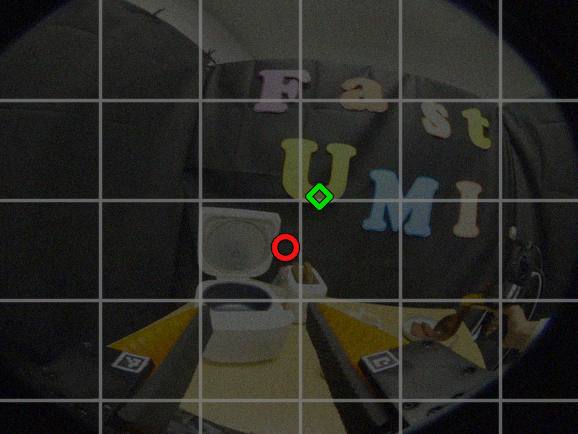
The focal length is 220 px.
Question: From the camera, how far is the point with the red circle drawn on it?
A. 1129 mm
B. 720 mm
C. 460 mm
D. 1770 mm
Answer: A.

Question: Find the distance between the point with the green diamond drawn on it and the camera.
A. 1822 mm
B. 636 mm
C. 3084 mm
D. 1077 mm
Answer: D.

